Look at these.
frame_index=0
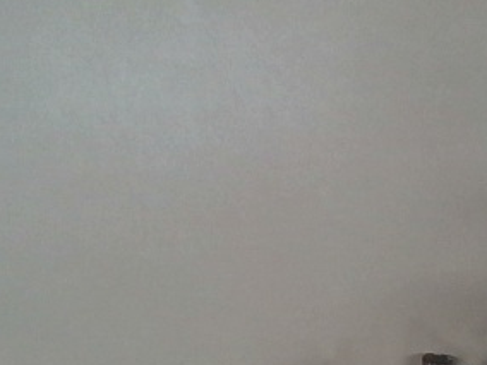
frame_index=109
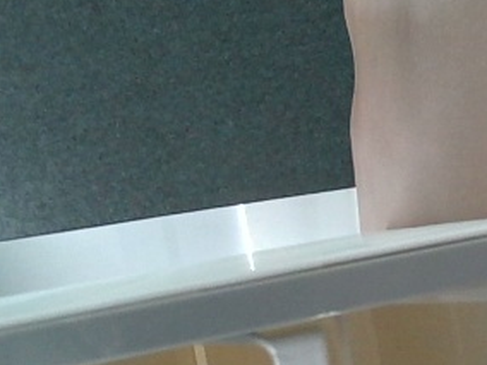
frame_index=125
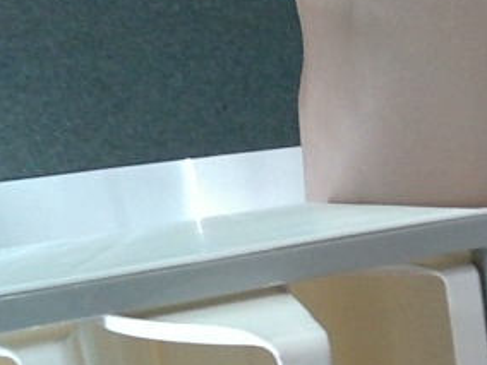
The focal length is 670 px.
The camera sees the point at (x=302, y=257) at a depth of 198mm.
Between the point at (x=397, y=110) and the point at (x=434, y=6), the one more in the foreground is the point at (x=434, y=6).
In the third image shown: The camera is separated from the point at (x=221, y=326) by 171mm.
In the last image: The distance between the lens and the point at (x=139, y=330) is 191mm.
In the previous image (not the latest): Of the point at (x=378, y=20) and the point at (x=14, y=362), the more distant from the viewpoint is the point at (x=378, y=20).
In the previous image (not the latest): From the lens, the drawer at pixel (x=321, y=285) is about 136mm away.
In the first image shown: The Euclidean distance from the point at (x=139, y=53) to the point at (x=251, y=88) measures 104mm.
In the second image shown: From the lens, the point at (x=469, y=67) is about 279mm away.
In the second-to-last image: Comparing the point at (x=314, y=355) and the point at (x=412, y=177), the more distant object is the point at (x=412, y=177).
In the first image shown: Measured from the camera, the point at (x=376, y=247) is 601mm away.
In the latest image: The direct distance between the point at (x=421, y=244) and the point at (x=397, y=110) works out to 156mm.
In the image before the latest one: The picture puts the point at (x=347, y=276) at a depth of 137mm.
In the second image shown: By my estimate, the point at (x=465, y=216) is 308mm from the camera.
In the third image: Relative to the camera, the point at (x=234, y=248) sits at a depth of 201mm.
